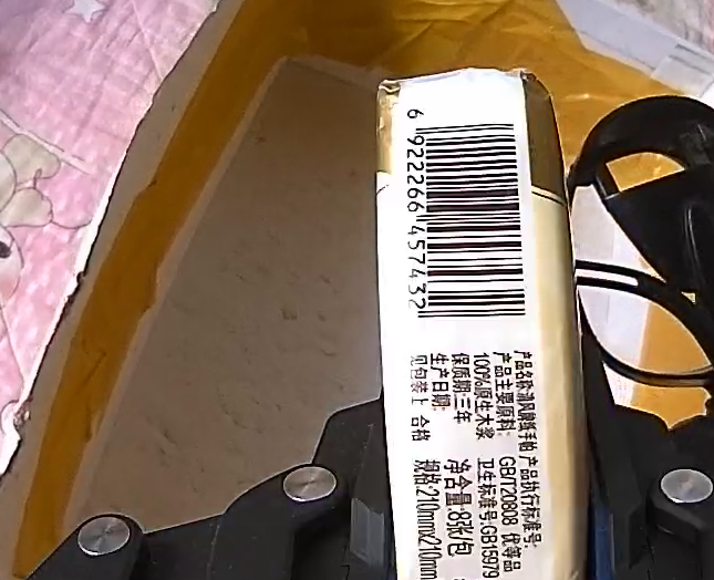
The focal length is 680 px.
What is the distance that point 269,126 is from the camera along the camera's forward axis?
13.87 inches

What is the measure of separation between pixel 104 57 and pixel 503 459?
0.350 meters

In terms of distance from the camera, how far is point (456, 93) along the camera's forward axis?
85mm

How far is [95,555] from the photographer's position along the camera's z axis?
0.075 m

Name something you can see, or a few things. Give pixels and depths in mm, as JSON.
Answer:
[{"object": "cream tissue pack", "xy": [479, 331], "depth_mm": 79}, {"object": "open white foam box", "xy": [192, 154], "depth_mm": 272}, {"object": "sunglasses", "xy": [679, 242], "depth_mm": 132}]

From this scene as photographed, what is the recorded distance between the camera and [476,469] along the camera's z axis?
7.6 centimetres

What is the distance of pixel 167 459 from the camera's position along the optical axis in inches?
10.76

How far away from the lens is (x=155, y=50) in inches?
14.19

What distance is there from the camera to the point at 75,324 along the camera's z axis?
20.0cm

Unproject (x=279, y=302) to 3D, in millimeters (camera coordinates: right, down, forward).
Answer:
(-36, 6, 316)

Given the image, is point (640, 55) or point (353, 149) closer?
point (640, 55)

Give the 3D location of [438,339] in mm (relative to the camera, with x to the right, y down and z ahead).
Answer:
(9, 6, 80)

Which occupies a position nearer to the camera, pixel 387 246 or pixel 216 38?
pixel 387 246

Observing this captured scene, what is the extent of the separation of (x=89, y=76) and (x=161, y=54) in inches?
1.74

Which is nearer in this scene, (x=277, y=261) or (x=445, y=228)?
(x=445, y=228)

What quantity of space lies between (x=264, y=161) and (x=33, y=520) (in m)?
0.217

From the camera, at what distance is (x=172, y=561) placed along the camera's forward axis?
79mm

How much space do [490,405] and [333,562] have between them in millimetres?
27
